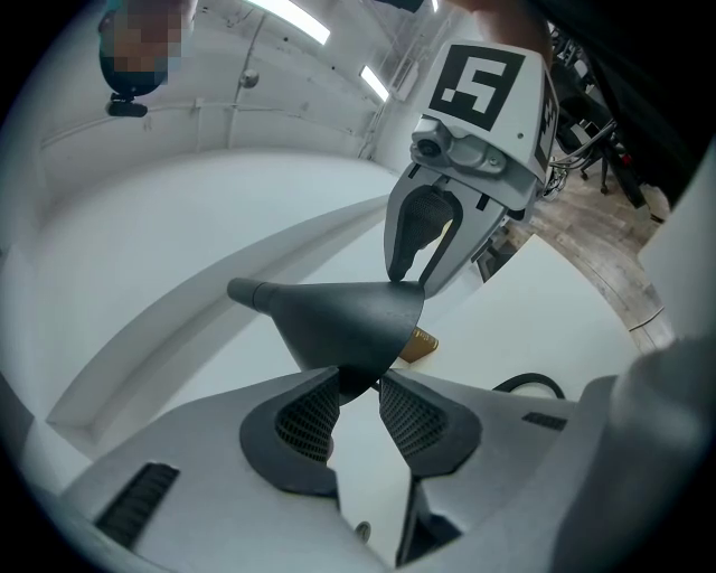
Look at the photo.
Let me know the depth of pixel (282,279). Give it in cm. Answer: 66.6 cm
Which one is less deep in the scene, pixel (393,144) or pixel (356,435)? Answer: Pixel (356,435)
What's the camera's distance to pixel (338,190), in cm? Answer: 118.9 cm
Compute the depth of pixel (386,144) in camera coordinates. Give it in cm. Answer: 356.1 cm
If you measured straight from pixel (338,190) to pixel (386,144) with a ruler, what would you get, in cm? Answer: 383.4 cm
